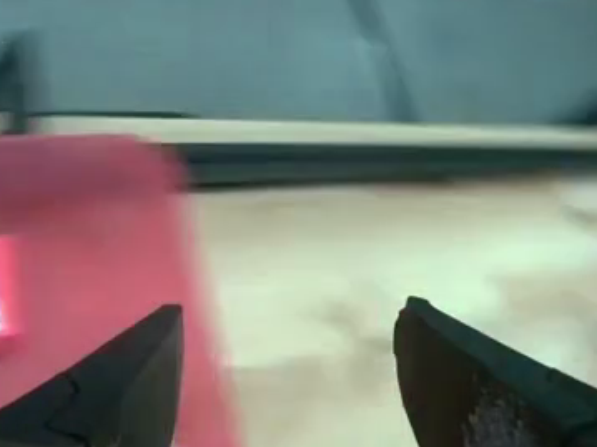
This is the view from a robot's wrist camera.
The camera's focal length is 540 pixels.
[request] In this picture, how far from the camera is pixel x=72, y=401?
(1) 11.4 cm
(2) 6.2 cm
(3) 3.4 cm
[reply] 2
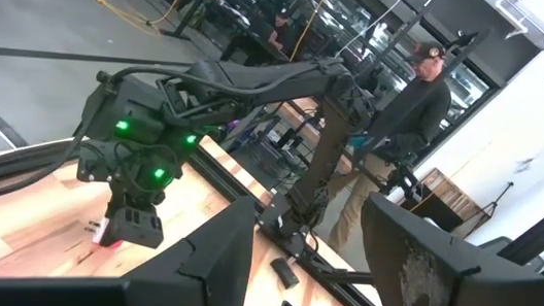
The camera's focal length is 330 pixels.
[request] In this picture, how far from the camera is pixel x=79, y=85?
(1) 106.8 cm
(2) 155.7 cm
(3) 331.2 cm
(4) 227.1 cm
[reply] 4
